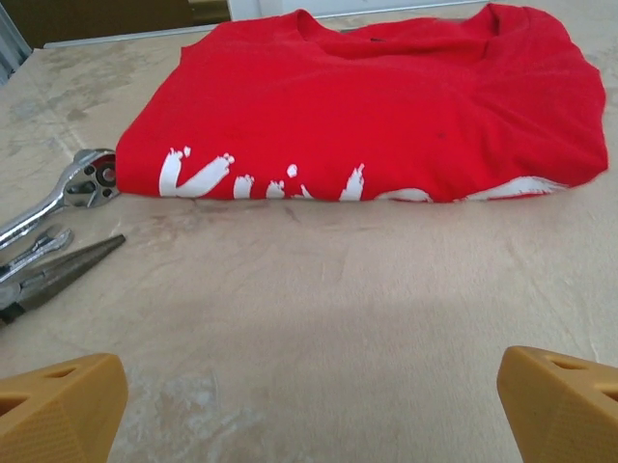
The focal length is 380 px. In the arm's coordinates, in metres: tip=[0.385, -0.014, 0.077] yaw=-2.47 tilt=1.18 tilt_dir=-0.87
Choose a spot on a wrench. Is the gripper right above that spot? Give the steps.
Wrench: at (58, 203)
Spot straight below the gripper: (320, 429)
Gap right in the picture ~ -0.142 m
Gap up in the picture ~ 0.110 m
Picture right, in the arm's axes = (cos(yaw), sin(yaw)) = (cos(-2.47), sin(-2.47)) = (-0.783, -0.622)
Picture up, in the arm's axes = (-sin(yaw), cos(yaw)) = (0.622, -0.783)
Move = gap right * picture right + gap up * picture up = -0.142 * (-0.783, -0.622) + 0.110 * (0.622, -0.783) = (0.180, 0.002) m
Target = tip + move = (0.385, -0.014) + (0.180, 0.002) = (0.565, -0.012) m
Distance to move = sqrt(0.180**2 + 0.002**2) = 0.180 m
Lined up (within 0.02 m)? 0.180 >= 0.02, so no
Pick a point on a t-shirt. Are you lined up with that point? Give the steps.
T-shirt: at (367, 106)
Spot straight below the gripper: (320, 429)
Gap right in the picture ~ 0.031 m
Gap up in the picture ~ 0.148 m
Picture right, in the arm's axes = (cos(yaw), sin(yaw)) = (cos(-2.47), sin(-2.47)) = (-0.783, -0.622)
Picture up, in the arm's axes = (-sin(yaw), cos(yaw)) = (0.622, -0.783)
Move = gap right * picture right + gap up * picture up = 0.031 * (-0.783, -0.622) + 0.148 * (0.622, -0.783) = (0.068, -0.135) m
Target = tip + move = (0.385, -0.014) + (0.068, -0.135) = (0.453, -0.149) m
Distance to move = sqrt(0.068**2 + (-0.135)**2) = 0.151 m
Lined up (within 0.02 m)? 0.151 >= 0.02, so no
